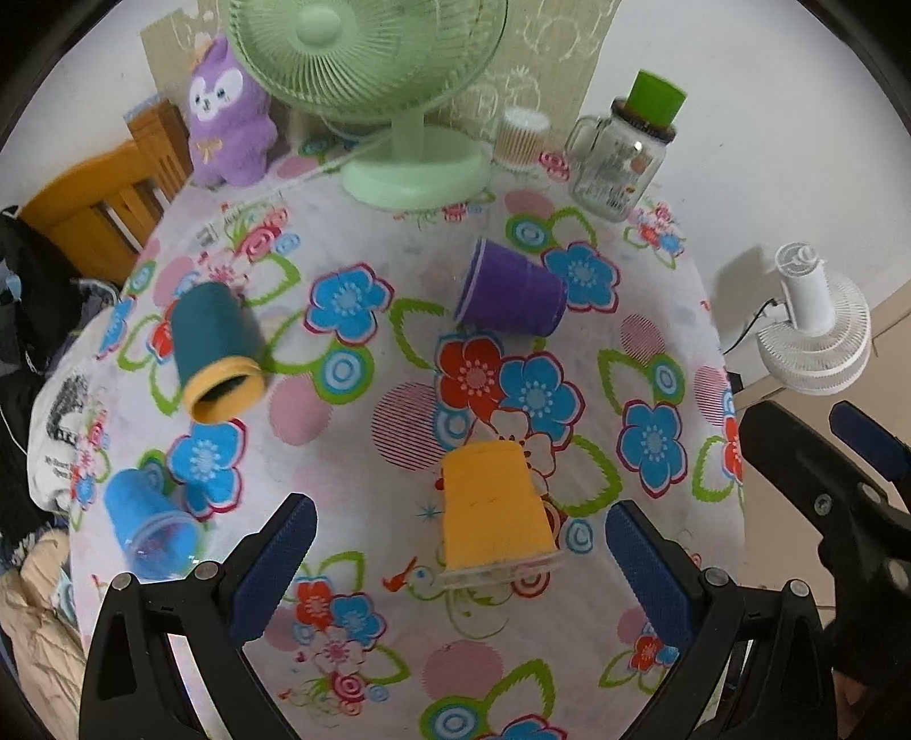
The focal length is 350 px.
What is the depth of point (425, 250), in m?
0.306
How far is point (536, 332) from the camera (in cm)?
25.9
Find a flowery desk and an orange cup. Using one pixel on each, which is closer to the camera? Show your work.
Flowery desk: pixel (353, 455), depth: about 24.2 cm
Orange cup: pixel (494, 512), depth: about 18.4 cm
Depths: 18.4 < 24.2
Closer to the camera: orange cup
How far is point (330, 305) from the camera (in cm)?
27.9
